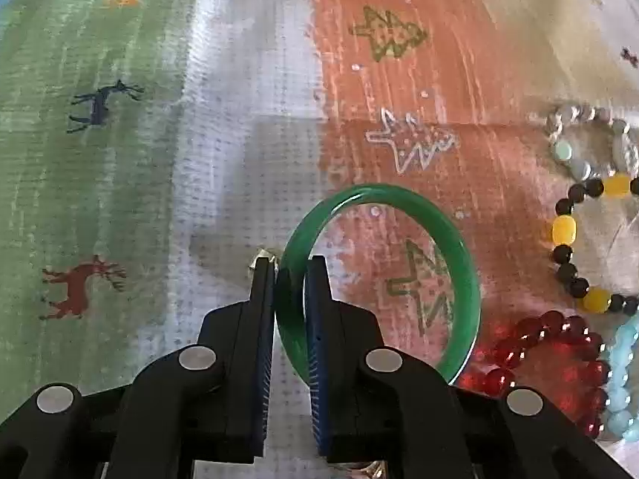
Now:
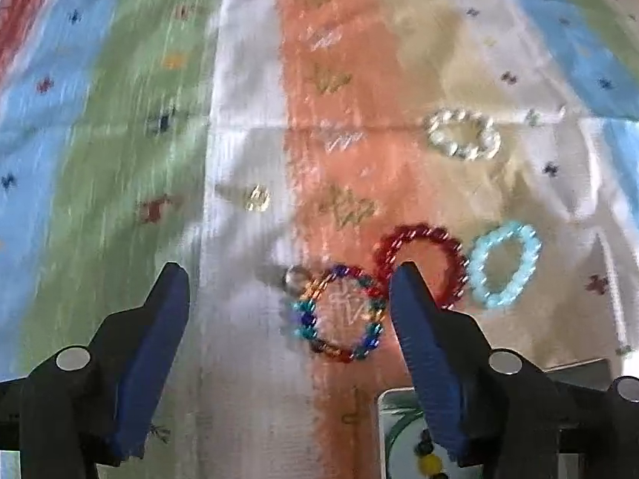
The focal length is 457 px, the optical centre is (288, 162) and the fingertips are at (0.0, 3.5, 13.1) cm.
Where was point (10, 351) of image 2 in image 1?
out of view
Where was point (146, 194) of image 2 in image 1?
[62, 254]
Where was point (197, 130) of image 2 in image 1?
[158, 122]
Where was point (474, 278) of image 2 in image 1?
[616, 398]
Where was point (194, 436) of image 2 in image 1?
out of view
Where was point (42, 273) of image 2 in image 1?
out of view
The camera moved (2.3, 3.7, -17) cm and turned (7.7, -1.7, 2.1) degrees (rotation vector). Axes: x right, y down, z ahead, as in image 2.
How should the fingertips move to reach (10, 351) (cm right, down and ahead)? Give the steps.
Match in image 1: out of view, so can't triangulate
Depth ≈ 24.3 cm
Right of the camera ≈ -18.5 cm
Down from the camera ≈ 12.5 cm
Offset = (right, down, depth) - fingertips = (-18.5, 12.5, 24.3) - (0.0, 3.5, 13.1) = (-18.5, 9.0, 11.2) cm
Between the fingers? no
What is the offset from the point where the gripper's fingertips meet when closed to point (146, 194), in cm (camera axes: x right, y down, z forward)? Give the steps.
Match in image 1: (62, 254)
Lens distortion: significant, but it mostly cancels in the depth
With the camera's turn undone = (62, 254) rotated by (-7.7, 1.7, -2.1) degrees = (75, 327)
Disparity in y = 327 - 194 = 133 px
Pixels from centre = 327 - 162 = 165 px
Depth = (focal length * move down - pixels from centre * move ahead) / disparity = (457 * 3.7 - 165 * (-17)) / 133 = (1690.9 - (-2805)) / 133 = 4495.9 / 133 = 33.8 cm
Right of the camera ≈ -10.9 cm
Down from the camera ≈ 2.4 cm
Offset = (right, down, depth) - fingertips = (-10.9, 2.4, 33.8) - (0.0, 3.5, 13.1) = (-10.9, -1.1, 20.7) cm
Between the fingers? no
